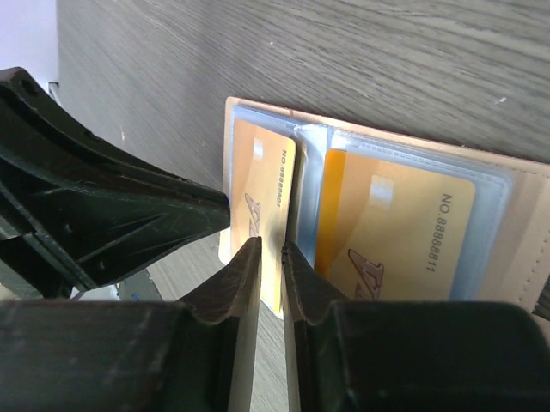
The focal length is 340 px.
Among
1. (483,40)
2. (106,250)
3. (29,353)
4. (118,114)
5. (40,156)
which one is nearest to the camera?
(29,353)

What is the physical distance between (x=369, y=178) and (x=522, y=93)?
0.05 m

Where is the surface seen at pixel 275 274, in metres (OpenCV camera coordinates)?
(0.000, 0.034, 0.168)

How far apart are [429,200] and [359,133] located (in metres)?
0.04

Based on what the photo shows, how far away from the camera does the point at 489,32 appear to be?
3.70 inches

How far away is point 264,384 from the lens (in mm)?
206

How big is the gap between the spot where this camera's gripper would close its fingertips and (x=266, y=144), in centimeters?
4.8

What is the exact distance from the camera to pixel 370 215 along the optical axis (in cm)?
12.3

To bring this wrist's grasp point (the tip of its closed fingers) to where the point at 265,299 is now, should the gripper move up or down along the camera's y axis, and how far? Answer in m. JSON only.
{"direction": "down", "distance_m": 0.034}

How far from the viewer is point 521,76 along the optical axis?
0.295 feet

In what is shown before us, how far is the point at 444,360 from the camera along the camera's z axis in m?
0.03

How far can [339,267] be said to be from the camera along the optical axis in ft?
0.45

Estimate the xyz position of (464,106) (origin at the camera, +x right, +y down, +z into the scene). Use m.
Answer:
(0.057, -0.030, 0.101)

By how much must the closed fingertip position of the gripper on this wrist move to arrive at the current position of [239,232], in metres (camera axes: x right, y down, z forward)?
(-0.018, -0.003, 0.037)

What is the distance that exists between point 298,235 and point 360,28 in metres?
0.09

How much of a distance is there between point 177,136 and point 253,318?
17.8cm

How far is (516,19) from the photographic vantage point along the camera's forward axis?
0.09 m

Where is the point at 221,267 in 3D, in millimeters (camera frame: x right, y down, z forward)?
(-37, 42, 227)

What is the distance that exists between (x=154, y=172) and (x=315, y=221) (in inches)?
3.52

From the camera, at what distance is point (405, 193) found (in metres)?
0.11

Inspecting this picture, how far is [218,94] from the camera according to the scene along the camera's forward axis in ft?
0.66

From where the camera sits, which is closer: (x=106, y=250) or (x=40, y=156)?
(x=40, y=156)

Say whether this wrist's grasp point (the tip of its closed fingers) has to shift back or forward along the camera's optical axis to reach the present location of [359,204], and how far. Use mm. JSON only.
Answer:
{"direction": "back", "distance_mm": 23}

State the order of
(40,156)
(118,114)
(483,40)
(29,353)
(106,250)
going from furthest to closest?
1. (118,114)
2. (106,250)
3. (40,156)
4. (483,40)
5. (29,353)

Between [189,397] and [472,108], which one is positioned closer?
[189,397]

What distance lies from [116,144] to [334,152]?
306 millimetres
